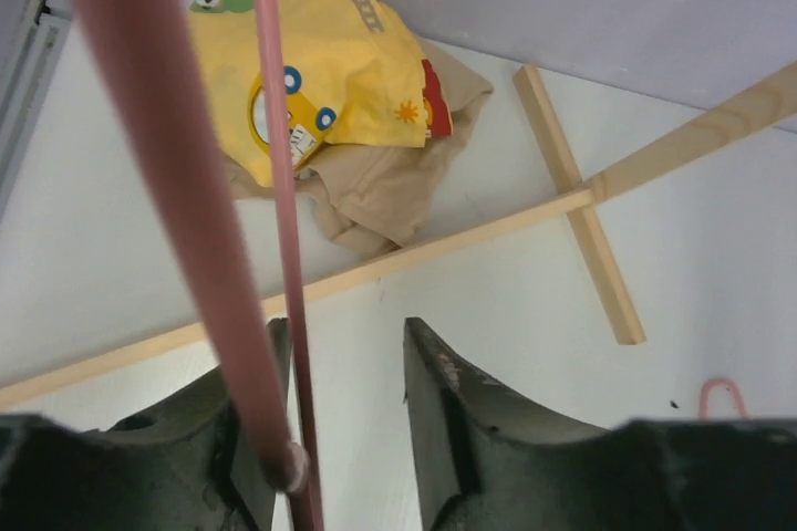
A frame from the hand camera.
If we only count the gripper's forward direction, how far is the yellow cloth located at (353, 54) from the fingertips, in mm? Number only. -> 251
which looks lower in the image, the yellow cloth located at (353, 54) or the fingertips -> the fingertips
